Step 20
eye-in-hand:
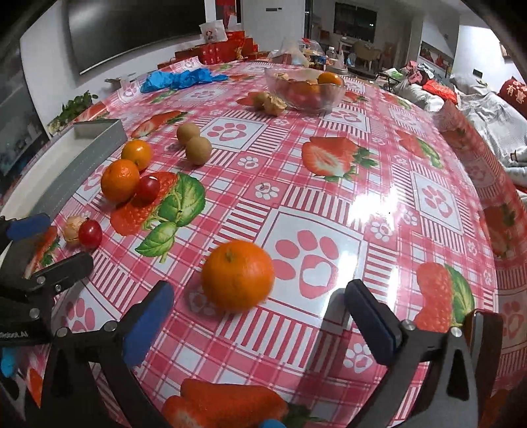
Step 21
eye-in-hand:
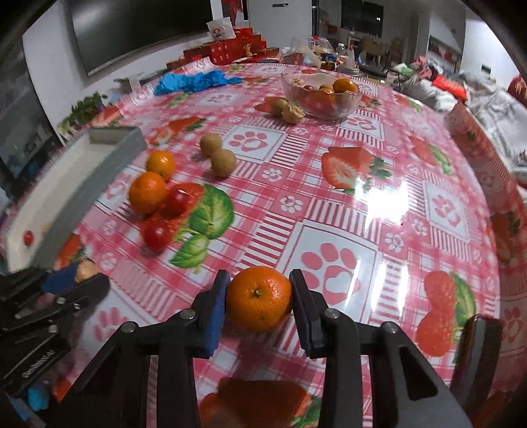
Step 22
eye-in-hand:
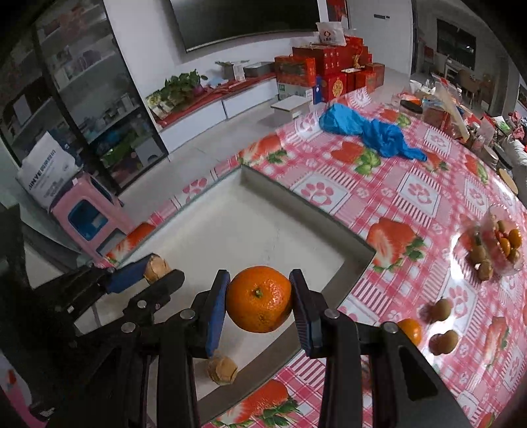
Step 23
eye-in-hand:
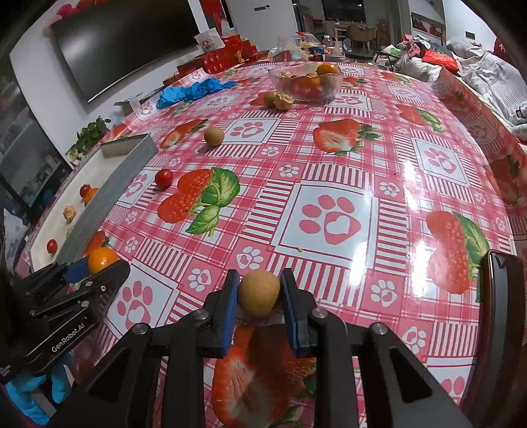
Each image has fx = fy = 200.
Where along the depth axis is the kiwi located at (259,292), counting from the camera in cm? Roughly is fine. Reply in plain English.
The estimated depth of the kiwi located at (259,292) from the camera is 10 centimetres.
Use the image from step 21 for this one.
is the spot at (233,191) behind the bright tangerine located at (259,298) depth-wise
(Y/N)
Y
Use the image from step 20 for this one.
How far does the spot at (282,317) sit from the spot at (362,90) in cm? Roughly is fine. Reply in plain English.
The spot at (362,90) and the spot at (282,317) sit about 51 centimetres from each other.
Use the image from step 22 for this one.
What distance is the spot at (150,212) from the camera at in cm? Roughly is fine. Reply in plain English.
In camera coordinates, the spot at (150,212) has a depth of 111 centimetres.
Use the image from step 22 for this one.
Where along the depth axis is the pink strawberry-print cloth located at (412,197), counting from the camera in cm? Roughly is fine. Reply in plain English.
The depth of the pink strawberry-print cloth located at (412,197) is 24 centimetres.
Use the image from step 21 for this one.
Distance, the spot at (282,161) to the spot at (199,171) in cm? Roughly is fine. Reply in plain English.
Straight-line distance, the spot at (282,161) to the spot at (199,171): 9 centimetres.
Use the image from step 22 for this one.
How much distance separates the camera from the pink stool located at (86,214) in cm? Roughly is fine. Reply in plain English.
The distance from the camera to the pink stool located at (86,214) is 90 centimetres.
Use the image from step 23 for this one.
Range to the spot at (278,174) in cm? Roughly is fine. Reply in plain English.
The spot at (278,174) sits 19 centimetres from the camera.
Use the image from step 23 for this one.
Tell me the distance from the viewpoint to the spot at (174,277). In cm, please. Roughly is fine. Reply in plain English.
Looking through the camera, the spot at (174,277) is about 15 centimetres away.
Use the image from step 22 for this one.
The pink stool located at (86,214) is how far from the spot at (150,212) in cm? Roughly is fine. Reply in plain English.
A straight line from the spot at (150,212) to the pink stool located at (86,214) would be 44 centimetres long.
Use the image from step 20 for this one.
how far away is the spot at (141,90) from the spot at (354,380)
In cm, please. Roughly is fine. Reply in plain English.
The distance from the spot at (354,380) to the spot at (141,90) is 63 centimetres.
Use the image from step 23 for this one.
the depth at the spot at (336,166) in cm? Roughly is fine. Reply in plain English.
The z-distance from the camera to the spot at (336,166) is 18 centimetres.
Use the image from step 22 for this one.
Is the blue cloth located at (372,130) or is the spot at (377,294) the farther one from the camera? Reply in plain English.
Of the blue cloth located at (372,130) and the spot at (377,294), the one sitting further away is the blue cloth located at (372,130).
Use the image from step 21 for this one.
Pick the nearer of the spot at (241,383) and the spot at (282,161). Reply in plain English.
The spot at (241,383) and the spot at (282,161) differ in depth, and the closer of them is the spot at (241,383).
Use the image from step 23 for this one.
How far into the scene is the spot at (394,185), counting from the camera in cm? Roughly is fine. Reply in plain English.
The depth of the spot at (394,185) is 15 centimetres.
